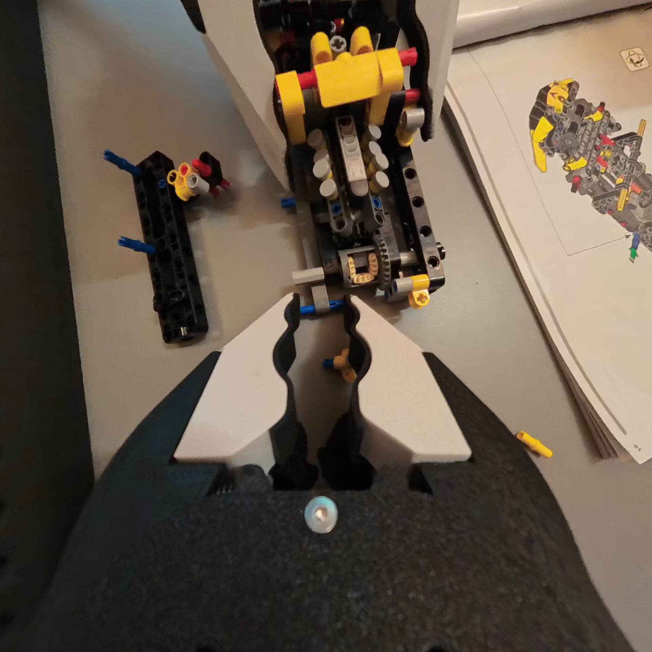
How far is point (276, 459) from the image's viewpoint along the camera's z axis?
73 mm

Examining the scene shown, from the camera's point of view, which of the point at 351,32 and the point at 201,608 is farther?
the point at 351,32

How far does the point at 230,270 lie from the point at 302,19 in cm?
13.3

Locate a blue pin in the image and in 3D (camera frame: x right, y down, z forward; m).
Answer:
[329,363], at (0.002, 0.020, 0.142)

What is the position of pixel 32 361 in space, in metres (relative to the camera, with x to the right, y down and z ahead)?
(-0.140, 0.017, 0.130)

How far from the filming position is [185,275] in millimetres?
138

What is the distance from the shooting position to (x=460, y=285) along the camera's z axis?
0.158 m

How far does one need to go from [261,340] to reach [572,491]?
6.90 inches

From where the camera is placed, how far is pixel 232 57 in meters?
0.102

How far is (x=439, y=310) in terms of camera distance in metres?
0.155

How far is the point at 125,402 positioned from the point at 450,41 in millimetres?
222

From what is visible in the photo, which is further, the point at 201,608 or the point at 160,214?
the point at 160,214

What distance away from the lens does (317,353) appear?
0.150 m

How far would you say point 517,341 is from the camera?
15.3cm

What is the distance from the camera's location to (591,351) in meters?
0.150

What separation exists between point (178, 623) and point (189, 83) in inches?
9.81

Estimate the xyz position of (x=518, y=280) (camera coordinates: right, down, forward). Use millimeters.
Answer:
(112, -26, 159)

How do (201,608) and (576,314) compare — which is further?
(576,314)
